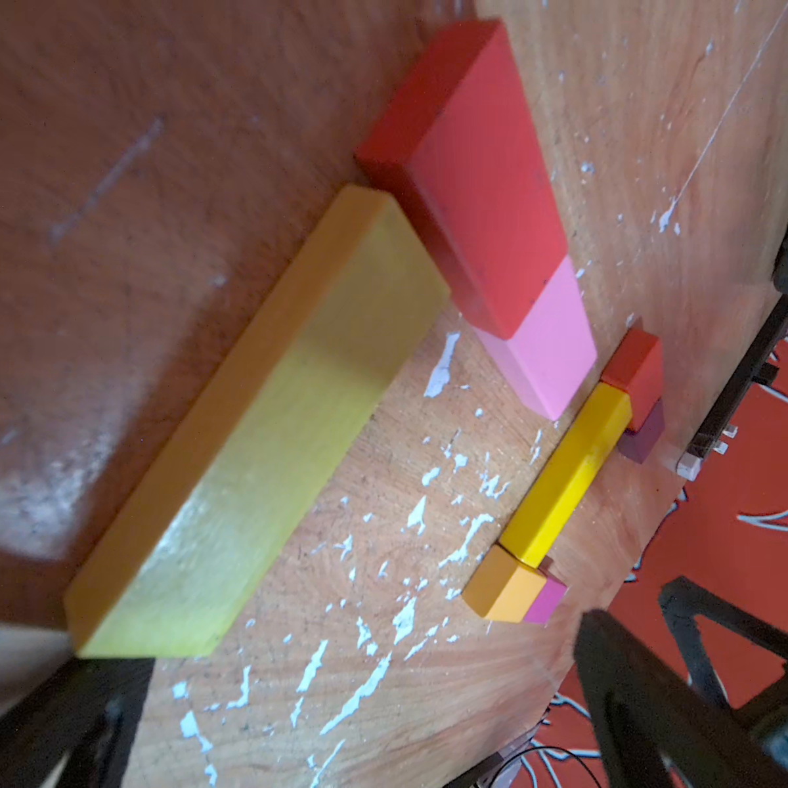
Relative to my fingertips, how far to the side is the red block near column 449, row 152?
Answer:
Right 1.7 cm.
my fingertips and the magenta block near column 545, row 359: how far apart?
Answer:
9.1 cm.
How far is the red block near column 449, row 152 displaced vertically from the end effector's aim, in the end effector frame?
Answer:
Up 8.7 cm.
